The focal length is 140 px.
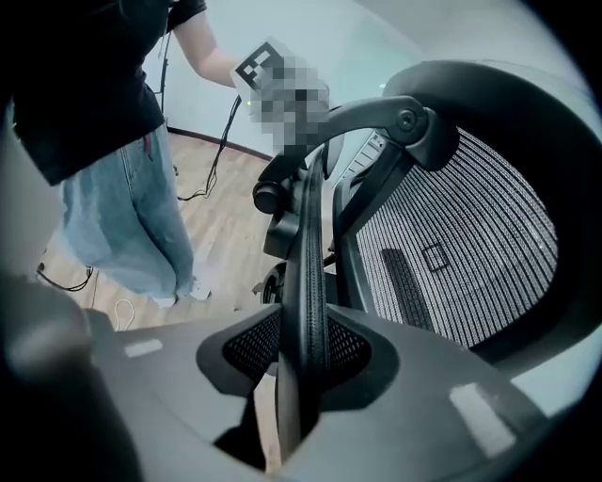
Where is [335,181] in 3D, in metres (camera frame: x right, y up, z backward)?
(0.560, 0.930, -2.215)

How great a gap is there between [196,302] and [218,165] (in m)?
1.634

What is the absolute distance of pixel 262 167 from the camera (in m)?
1.954

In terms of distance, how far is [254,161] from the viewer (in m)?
1.951

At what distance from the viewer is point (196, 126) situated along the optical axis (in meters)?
1.650

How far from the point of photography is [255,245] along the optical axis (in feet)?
3.967

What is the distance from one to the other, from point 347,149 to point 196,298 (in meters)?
2.416

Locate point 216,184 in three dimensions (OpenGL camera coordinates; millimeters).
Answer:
(-938, 596, -1389)

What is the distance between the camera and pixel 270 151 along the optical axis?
195.8 centimetres

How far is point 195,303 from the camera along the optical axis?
2.476 ft

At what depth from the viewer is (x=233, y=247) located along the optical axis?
1.107 m

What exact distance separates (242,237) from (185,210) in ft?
1.948

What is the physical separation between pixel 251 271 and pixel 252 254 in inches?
5.89

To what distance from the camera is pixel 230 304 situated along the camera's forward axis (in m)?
0.863

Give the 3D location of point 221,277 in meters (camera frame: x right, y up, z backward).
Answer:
(-0.579, -0.287, -0.934)

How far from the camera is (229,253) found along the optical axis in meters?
1.062

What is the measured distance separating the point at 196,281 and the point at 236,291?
11.49 inches
